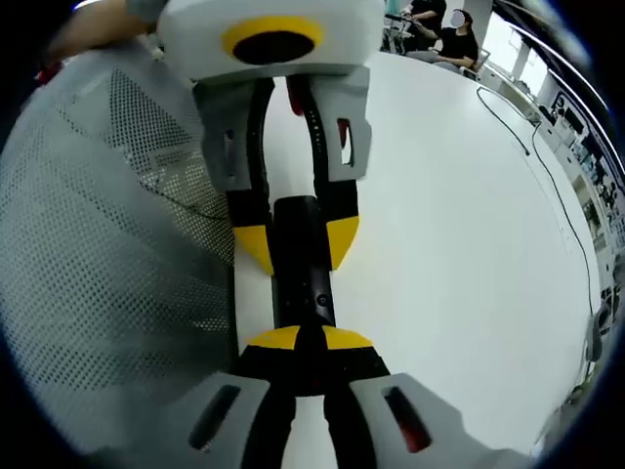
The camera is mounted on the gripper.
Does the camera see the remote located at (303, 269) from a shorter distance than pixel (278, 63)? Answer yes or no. No
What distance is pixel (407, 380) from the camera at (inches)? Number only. 2.2
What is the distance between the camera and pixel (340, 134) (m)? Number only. 0.095
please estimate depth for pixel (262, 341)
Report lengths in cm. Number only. 8.6
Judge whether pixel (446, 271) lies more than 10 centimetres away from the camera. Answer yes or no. Yes
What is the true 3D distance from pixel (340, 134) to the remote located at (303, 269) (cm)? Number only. 8.7
